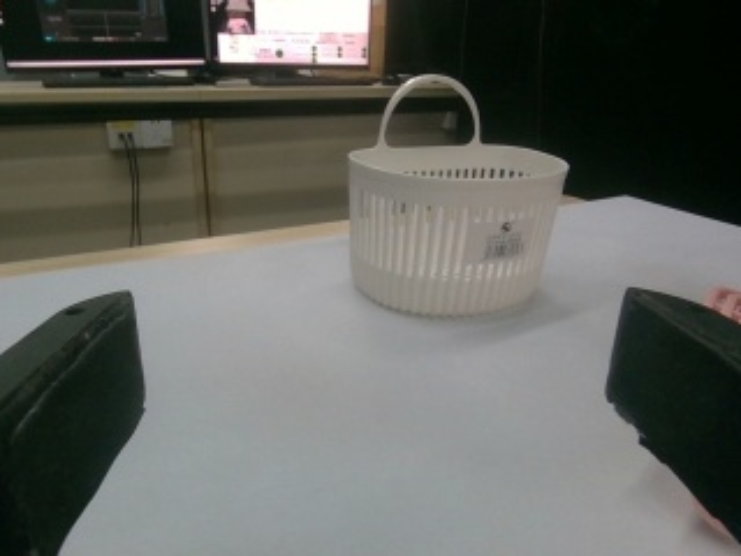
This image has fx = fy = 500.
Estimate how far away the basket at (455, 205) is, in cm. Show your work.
True size ≈ 14.1 cm
Edge pixels: (350, 174), (549, 227)
Size in pixels = sqrt((549 - 350)^2 + (227 - 174)^2) = 206 px
Distance from the camera = focal length * true size / size in pixels = 500 * 14.1 / 206 = 34.2 cm
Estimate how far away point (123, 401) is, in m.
0.085
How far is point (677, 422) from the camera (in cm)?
7.2
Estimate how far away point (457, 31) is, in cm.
169.7
